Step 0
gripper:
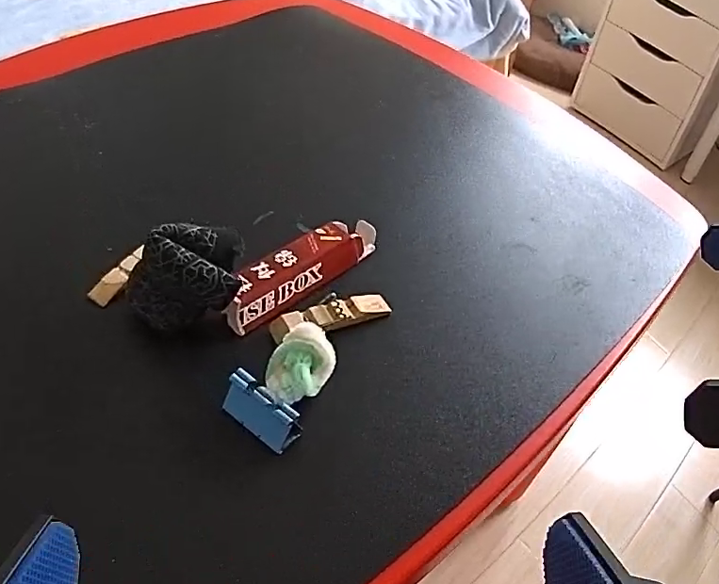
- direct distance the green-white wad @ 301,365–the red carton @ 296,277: 5.4 centimeters.
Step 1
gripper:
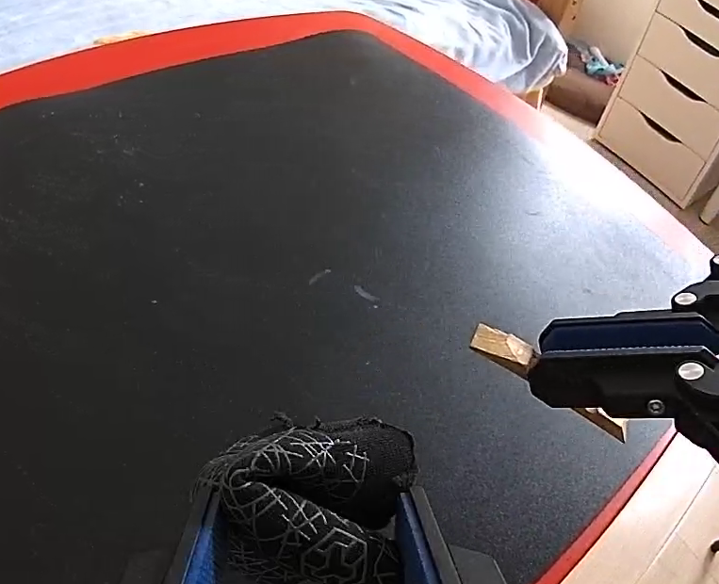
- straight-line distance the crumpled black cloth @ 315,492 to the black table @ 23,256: 23.6 centimeters.
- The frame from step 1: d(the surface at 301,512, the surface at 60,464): 14.3 centimeters.
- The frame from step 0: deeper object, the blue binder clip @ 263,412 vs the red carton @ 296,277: The red carton.
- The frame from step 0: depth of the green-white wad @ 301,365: 23.1 centimeters.
